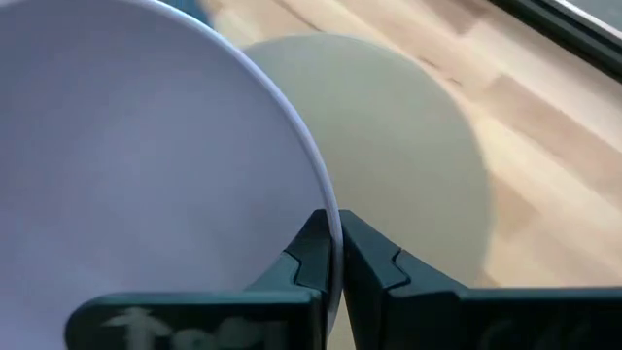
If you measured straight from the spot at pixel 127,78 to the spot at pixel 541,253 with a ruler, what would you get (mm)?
337 mm.
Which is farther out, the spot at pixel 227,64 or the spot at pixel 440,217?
The spot at pixel 440,217.
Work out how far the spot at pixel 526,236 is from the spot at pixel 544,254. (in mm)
20 mm.
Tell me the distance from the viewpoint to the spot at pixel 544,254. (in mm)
278 mm.
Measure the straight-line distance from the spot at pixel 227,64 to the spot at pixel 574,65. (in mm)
348 mm.
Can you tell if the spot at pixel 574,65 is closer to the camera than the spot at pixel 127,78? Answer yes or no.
No.
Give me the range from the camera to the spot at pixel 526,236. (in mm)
283 mm.
